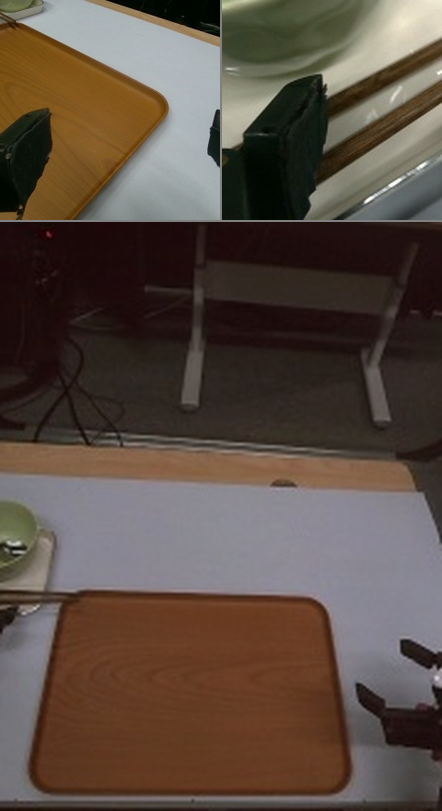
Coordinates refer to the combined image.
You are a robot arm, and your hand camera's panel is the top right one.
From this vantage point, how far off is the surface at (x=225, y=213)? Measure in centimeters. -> 5.7cm.
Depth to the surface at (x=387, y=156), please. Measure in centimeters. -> 11.6cm.
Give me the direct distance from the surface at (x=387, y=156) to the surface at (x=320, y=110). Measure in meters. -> 0.038m.
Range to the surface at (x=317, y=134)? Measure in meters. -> 0.088m.
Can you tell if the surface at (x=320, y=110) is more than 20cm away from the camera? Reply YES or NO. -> NO.
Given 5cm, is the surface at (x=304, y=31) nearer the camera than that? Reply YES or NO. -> NO.
